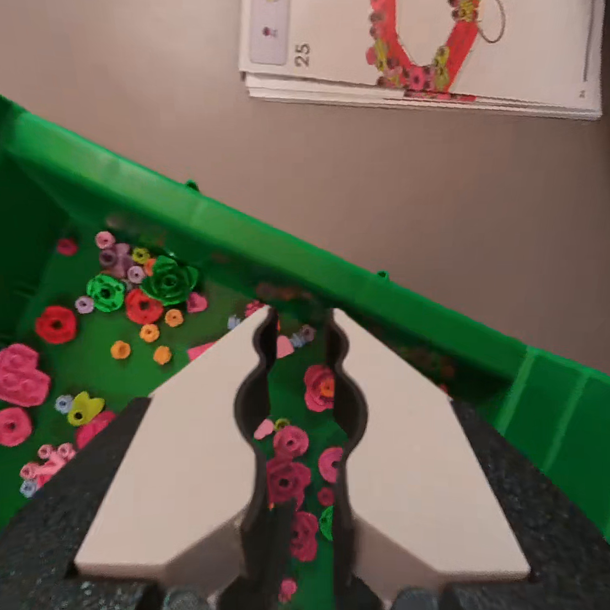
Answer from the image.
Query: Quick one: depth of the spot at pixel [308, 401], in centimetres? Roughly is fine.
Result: 19 cm.
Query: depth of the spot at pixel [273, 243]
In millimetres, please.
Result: 155 mm.
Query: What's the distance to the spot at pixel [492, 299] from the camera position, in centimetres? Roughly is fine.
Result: 21 cm.
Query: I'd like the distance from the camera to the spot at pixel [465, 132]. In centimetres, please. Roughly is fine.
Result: 23 cm.
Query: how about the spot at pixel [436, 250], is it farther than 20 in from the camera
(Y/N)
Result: N.
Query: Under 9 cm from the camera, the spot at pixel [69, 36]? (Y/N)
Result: N.
